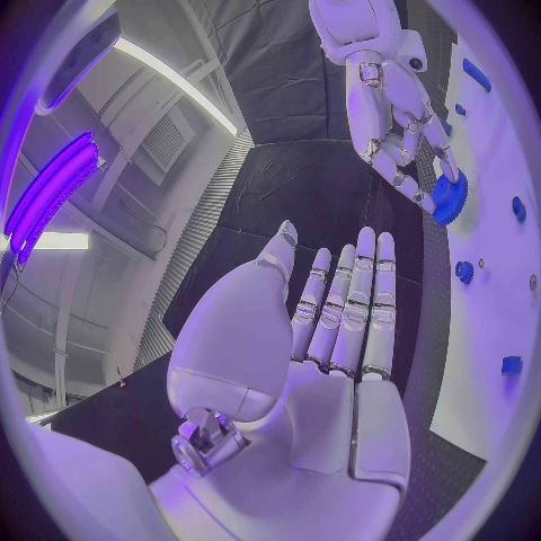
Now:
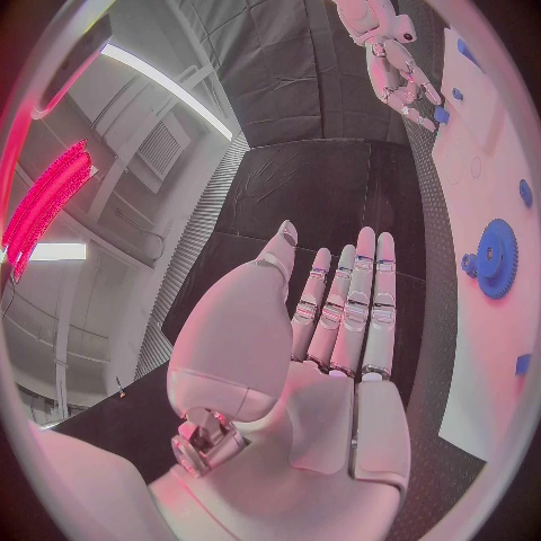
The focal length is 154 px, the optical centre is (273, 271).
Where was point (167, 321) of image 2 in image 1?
[168, 314]
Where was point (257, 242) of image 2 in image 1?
[259, 239]
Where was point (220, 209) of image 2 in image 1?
[223, 204]
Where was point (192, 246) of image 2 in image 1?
[195, 240]
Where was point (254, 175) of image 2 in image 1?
[258, 172]
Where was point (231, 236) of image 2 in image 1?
[234, 231]
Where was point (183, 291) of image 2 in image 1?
[184, 284]
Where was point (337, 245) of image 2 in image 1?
[337, 245]
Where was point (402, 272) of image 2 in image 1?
[401, 275]
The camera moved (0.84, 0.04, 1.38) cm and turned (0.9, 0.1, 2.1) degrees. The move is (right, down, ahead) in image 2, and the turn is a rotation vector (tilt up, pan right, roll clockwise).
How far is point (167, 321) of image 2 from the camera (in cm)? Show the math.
Match in image 1: (168, 314)
Lens distortion: too large to triangulate
Depth ≈ 106.4 cm
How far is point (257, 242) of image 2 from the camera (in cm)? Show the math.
Match in image 1: (259, 239)
Lens distortion: too large to triangulate
Depth ≈ 95.5 cm
